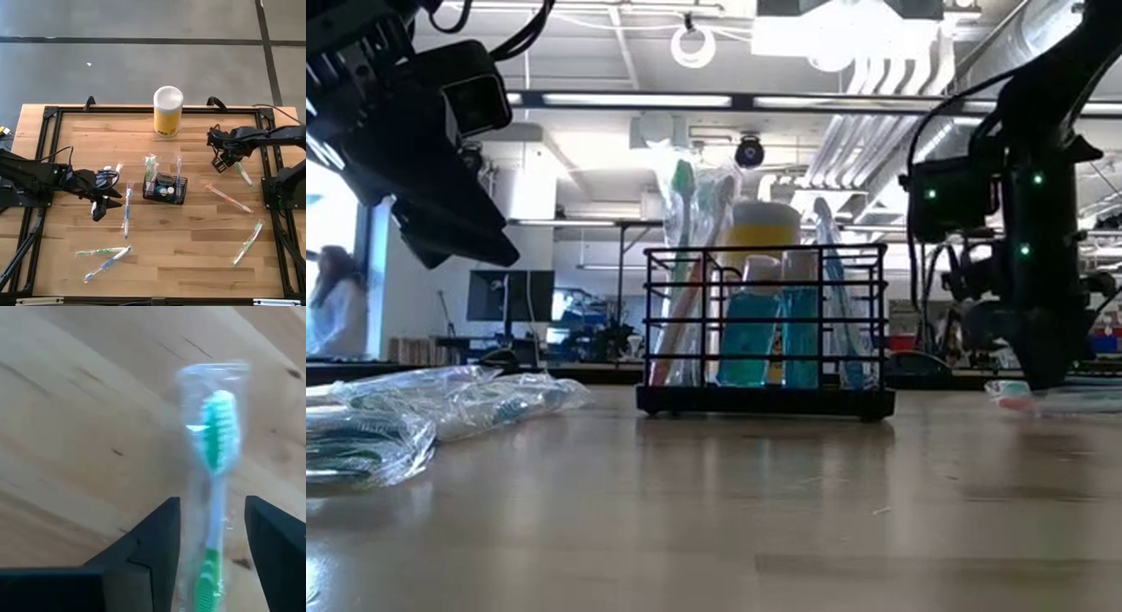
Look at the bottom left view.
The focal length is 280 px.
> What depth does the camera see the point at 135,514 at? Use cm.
It's roughly 9.9 cm from the lens.
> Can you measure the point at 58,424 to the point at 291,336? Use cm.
It comes to 8.8 cm.
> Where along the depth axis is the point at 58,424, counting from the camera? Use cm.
8.9 cm or so.
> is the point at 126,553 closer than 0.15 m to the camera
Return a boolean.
True
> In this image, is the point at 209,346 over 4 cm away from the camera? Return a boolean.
True
